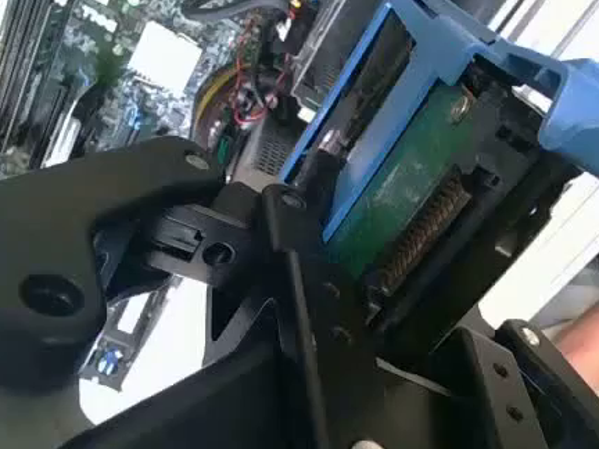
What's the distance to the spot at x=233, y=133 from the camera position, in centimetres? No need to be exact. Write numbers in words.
forty-two centimetres
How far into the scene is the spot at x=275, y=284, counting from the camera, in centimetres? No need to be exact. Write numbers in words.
ten centimetres
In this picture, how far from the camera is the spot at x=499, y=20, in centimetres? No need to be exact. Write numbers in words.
twenty-seven centimetres
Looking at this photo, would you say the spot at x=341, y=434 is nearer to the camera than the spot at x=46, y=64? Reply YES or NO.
YES
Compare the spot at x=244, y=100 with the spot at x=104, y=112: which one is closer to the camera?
the spot at x=244, y=100
